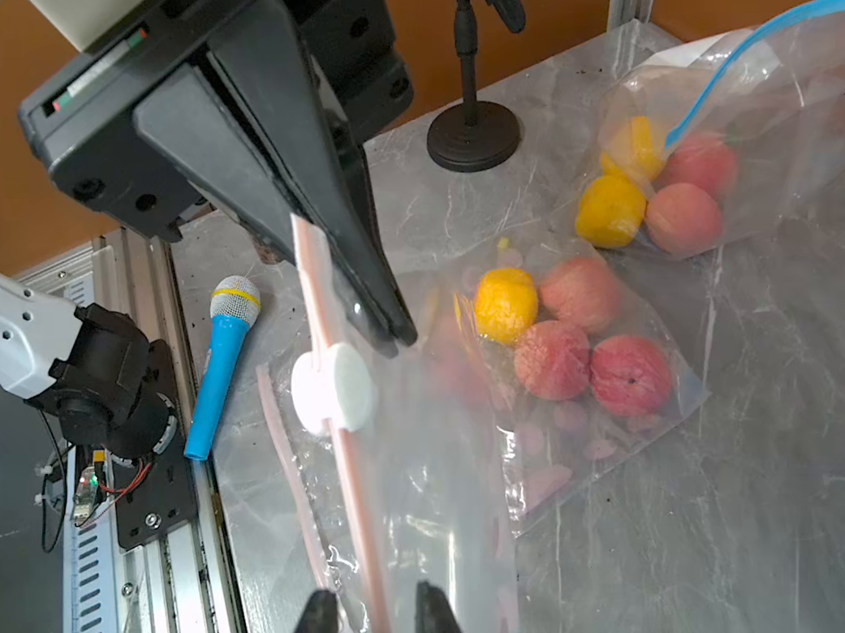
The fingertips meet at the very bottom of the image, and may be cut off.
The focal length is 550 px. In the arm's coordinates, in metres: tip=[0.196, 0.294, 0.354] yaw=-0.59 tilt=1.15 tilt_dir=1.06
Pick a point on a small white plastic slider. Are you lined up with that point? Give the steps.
Small white plastic slider: at (334, 386)
Spot straight below the gripper: (379, 618)
Offset right in the picture ≈ -0.005 m
Offset up in the picture ≈ 0.034 m
Picture right, in the arm's axes = (cos(yaw), sin(yaw)) = (cos(-0.59), sin(-0.59)) = (0.831, -0.556)
Picture up, in the arm's axes = (-sin(yaw), cos(yaw)) = (0.556, 0.831)
Move = offset right × picture right + offset up × picture up = -0.005 × (0.831, -0.556) + 0.034 × (0.556, 0.831) = (0.015, 0.031) m
Target = tip + move = (0.196, 0.294) + (0.015, 0.031) = (0.211, 0.325) m
Length of the move = √(0.015² + 0.031²) = 0.034 m
Lined up (within 0.02 m)? 0.034 ≥ 0.02, so no
